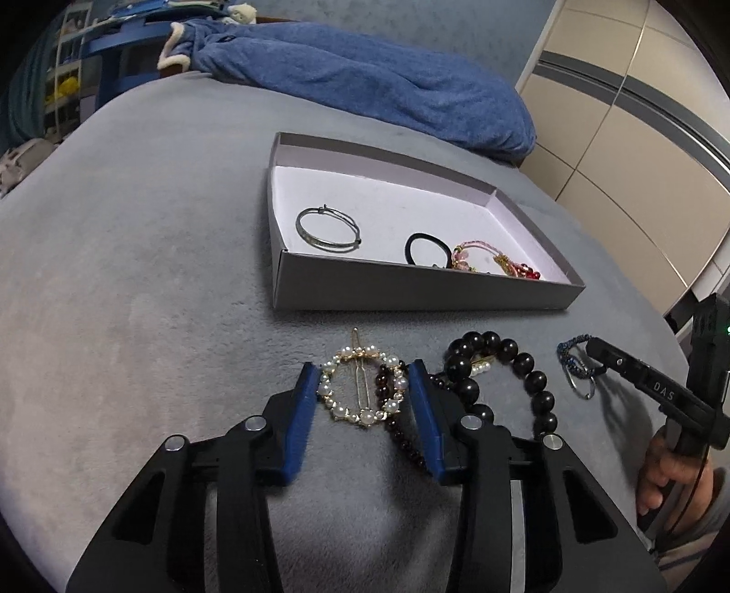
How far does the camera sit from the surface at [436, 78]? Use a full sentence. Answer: Measured from the camera, the surface at [436, 78] is 786 millimeters away.
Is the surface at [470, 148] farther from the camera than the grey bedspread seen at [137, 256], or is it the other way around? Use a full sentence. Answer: Between the surface at [470, 148] and the grey bedspread seen at [137, 256], the one lying at greater depth is the surface at [470, 148].
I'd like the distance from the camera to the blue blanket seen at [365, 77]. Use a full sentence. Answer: Relative to the camera, the blue blanket seen at [365, 77] sits at a depth of 695 millimeters.
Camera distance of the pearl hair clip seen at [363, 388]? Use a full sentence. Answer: The z-distance from the camera to the pearl hair clip seen at [363, 388] is 122 millimeters.
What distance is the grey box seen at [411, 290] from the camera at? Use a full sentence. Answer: The image puts the grey box seen at [411, 290] at a depth of 145 millimeters.
